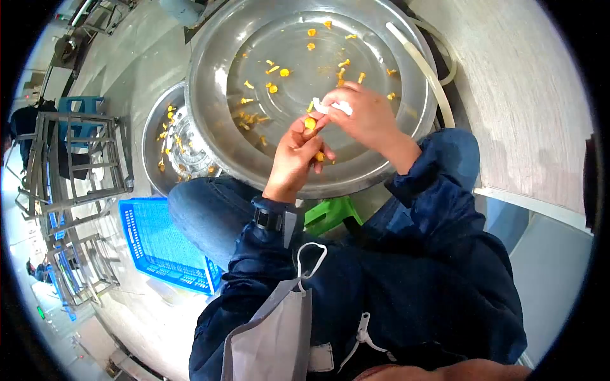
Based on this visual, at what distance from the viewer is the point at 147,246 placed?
0.78m

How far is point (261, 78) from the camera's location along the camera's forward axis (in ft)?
1.95

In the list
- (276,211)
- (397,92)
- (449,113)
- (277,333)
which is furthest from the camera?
(397,92)

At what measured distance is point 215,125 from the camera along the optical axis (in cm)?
56.3

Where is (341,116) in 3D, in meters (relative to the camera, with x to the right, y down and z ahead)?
(0.065, -0.105, 0.289)

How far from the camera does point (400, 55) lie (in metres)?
0.49

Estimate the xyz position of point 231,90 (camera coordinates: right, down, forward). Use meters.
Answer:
(-0.246, -0.335, 0.615)

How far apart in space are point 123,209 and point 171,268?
40.6cm

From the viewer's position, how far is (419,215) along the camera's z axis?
0.944ft

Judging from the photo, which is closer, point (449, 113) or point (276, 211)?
point (276, 211)

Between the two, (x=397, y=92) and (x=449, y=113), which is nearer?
(x=449, y=113)

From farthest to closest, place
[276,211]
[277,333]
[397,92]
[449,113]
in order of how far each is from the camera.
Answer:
[397,92] > [449,113] > [276,211] > [277,333]

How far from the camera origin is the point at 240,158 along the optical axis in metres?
0.58

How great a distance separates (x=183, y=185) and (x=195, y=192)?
0.03 meters

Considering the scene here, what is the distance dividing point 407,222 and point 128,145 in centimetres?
155.3

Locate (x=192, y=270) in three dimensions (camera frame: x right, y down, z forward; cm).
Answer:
(-50.7, 41.2, 76.3)

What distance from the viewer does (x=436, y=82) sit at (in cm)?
38.9

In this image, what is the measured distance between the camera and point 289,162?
1.018ft

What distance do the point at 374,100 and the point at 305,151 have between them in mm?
134

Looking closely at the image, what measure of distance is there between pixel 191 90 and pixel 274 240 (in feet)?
1.67

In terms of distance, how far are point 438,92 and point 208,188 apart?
62.9cm

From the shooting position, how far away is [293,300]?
17.6 cm
